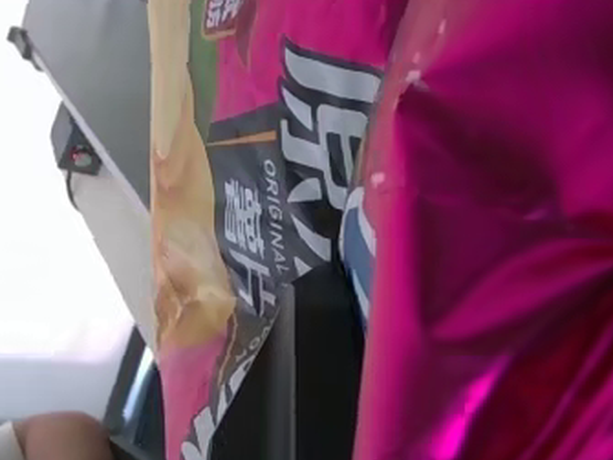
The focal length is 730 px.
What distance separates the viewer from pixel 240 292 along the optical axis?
0.398ft

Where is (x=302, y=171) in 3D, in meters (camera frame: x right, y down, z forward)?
(-0.001, -0.008, 0.100)

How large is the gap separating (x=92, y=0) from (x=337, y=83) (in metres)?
0.443

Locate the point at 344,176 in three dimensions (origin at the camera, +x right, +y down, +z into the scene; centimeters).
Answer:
(0.5, -0.7, 9.3)

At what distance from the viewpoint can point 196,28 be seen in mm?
126

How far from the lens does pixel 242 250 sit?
0.390 feet

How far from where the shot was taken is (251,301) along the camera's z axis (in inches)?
4.67

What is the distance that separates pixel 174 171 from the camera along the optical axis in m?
0.137

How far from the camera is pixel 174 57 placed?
0.135m

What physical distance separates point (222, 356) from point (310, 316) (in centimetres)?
4.9

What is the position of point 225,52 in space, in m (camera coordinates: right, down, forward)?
(-0.013, -0.029, 0.116)

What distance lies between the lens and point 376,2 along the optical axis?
0.085 m

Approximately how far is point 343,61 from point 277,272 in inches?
1.37

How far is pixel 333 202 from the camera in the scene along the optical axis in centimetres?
9.6

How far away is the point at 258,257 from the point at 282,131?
2.2cm

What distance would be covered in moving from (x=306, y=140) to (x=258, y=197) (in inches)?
0.65

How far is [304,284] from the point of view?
0.087 meters
